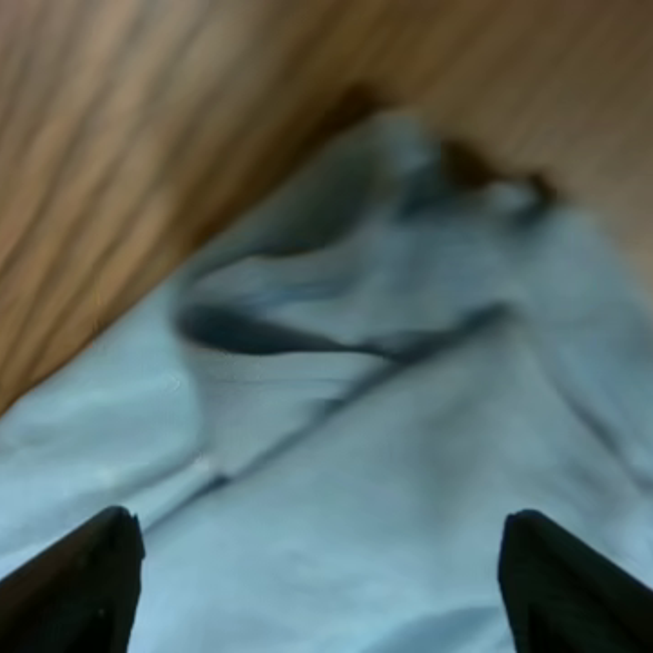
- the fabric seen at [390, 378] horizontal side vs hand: Right
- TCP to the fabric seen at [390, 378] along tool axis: 0.062 metres
